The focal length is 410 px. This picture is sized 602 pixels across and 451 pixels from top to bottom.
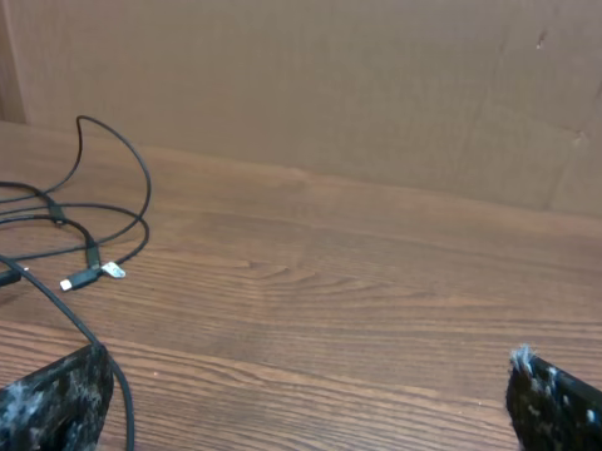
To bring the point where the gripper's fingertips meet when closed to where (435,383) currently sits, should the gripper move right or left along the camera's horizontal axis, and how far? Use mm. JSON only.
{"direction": "right", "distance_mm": 99}

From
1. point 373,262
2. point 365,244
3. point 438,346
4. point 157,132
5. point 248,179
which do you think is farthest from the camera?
point 157,132

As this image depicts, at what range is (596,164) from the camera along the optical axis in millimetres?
563

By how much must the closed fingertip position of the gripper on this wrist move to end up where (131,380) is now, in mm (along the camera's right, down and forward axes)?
(-117, 71, 182)

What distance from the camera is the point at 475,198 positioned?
60.7cm

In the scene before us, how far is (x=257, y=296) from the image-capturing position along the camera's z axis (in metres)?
0.36

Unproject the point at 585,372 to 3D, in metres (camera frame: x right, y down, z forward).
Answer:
(0.235, 0.122, 0.325)

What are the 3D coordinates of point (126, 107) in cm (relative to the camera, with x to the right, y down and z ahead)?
(-26.1, -17.7, 61.5)

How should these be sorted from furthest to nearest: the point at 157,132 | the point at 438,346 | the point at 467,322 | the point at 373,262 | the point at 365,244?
the point at 157,132 → the point at 365,244 → the point at 373,262 → the point at 467,322 → the point at 438,346

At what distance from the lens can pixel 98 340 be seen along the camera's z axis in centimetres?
30.4

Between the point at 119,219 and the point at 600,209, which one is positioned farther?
the point at 600,209

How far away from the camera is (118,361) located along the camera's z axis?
0.29 metres

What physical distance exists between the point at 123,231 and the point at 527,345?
0.40 metres

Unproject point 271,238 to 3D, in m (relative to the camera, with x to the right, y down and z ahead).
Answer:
(-0.032, 0.014, 0.446)

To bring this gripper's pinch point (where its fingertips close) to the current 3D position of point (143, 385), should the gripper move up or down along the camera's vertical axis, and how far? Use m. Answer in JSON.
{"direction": "down", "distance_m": 0.073}

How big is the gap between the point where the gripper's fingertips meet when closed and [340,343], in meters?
0.24

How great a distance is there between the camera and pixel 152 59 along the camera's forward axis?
0.58m

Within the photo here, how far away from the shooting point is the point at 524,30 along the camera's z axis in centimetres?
49.9

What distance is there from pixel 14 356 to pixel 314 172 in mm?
433

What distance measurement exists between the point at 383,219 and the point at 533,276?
0.18 metres

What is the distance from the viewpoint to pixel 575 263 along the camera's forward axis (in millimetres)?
473

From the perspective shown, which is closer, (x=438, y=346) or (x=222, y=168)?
(x=438, y=346)

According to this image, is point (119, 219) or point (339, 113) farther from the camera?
point (339, 113)

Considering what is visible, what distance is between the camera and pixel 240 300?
35.7 centimetres

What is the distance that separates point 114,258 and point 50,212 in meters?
0.11

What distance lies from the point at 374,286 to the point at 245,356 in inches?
5.83

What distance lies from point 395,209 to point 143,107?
0.40 meters
